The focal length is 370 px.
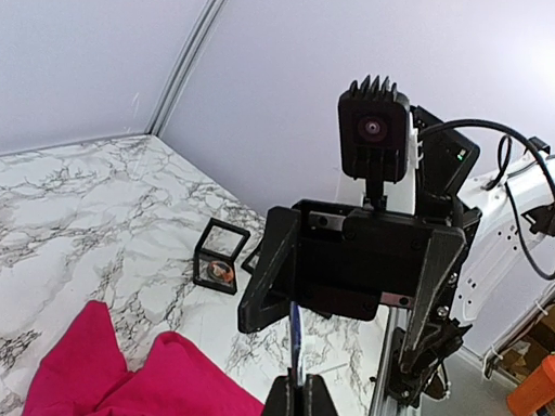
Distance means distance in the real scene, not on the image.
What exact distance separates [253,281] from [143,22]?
0.678 meters

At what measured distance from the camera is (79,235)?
475mm

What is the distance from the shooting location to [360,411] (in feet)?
1.513

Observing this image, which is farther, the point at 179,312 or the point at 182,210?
the point at 182,210

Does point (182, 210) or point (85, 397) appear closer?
point (85, 397)

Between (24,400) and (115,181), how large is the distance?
0.444 m

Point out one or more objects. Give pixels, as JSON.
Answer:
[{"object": "brooch", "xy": [295, 339]}]

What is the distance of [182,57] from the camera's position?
82.0 cm

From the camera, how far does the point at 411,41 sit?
2.145 feet

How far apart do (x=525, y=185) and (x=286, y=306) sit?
1.037ft

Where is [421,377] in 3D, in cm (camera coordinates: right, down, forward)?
(24.2, 29.2, 54.7)

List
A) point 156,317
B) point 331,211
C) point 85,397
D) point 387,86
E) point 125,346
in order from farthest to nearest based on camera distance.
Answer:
point 156,317
point 125,346
point 85,397
point 331,211
point 387,86

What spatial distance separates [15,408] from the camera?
0.244m

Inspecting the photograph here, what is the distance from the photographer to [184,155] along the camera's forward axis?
2.986 ft

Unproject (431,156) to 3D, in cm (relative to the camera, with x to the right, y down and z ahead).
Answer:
(11.5, -3.8, 25.4)

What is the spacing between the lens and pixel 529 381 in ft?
2.008

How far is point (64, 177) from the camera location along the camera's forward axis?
0.556 metres

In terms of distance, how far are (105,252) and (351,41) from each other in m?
0.611
